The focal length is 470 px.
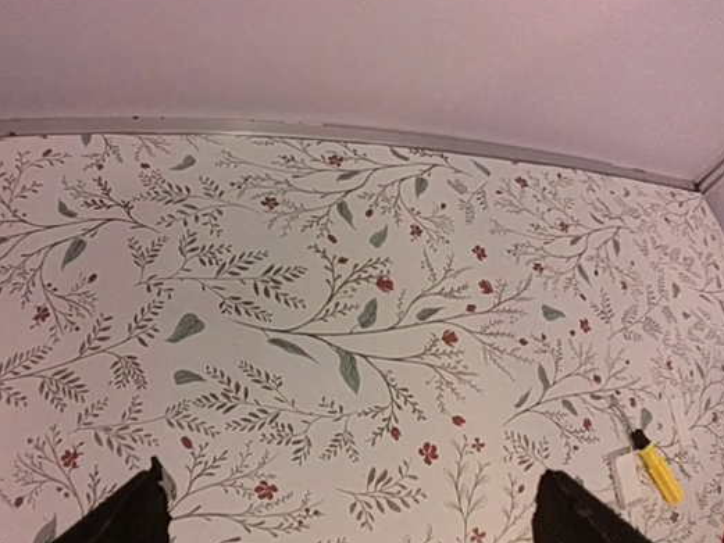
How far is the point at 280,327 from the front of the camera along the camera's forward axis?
36.6 centimetres

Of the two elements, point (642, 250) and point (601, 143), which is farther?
point (601, 143)

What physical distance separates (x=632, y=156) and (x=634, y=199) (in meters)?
0.095

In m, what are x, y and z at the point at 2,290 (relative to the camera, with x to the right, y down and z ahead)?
(-0.285, 0.017, 0.302)

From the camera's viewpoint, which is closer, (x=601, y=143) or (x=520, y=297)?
(x=520, y=297)

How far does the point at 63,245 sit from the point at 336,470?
283 mm

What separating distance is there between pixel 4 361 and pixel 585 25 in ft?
2.101

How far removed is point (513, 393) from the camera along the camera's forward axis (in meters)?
0.398

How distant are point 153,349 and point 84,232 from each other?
12.2 centimetres

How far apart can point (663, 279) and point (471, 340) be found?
1.144 ft

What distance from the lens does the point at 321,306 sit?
386 millimetres

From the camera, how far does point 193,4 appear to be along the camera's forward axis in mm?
352

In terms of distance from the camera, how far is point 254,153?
1.473 ft

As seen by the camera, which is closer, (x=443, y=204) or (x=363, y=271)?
(x=363, y=271)

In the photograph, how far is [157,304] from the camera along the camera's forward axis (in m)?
0.343

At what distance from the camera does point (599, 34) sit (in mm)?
454

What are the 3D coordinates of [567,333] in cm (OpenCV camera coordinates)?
(21.1, 6.5, 45.3)

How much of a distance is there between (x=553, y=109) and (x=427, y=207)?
0.801 feet

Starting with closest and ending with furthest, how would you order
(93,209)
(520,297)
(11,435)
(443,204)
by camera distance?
(11,435) < (93,209) < (520,297) < (443,204)

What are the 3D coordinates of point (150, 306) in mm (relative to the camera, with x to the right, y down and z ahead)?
(-162, 27, 340)

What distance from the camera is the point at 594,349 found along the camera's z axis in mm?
455

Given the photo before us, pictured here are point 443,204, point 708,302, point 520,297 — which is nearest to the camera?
point 520,297

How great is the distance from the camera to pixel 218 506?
0.929ft
